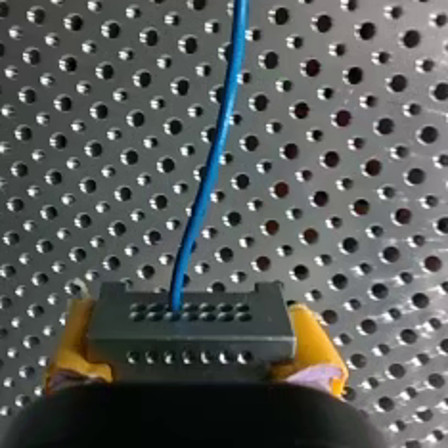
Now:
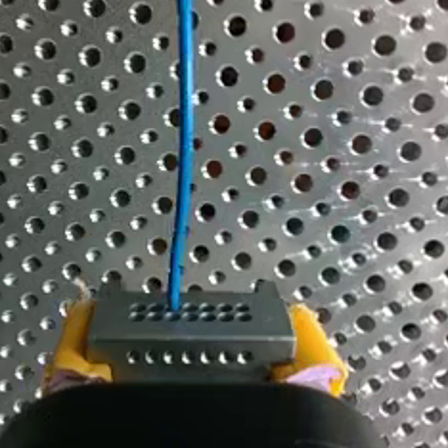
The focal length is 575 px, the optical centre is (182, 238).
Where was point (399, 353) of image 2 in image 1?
[437, 365]
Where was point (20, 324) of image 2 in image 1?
hidden
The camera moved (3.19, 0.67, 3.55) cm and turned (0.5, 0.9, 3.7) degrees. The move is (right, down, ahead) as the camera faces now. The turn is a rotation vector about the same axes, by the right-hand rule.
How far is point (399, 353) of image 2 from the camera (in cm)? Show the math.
Match in image 1: (437, 365)
Lens distortion: small
Corrected for the turn = (437, 365) rotated by (-0.5, -0.9, -3.7) degrees = (434, 353)
Parallax in x = 434 − 399 = 35 px
Pixels from centre = 434 − 182 = 252 px
Depth = (focal length × move right − pixels from centre × move ahead) ÷ parallax = (575 × 3.19 − 252 × 3.55) ÷ 35 = (1834.25 − 894.6) ÷ 35 = 939.65 ÷ 35 = 26.8 cm
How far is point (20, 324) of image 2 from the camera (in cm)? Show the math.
Match in image 1: hidden, so can't triangulate
Estimated depth ≈ 29.2 cm
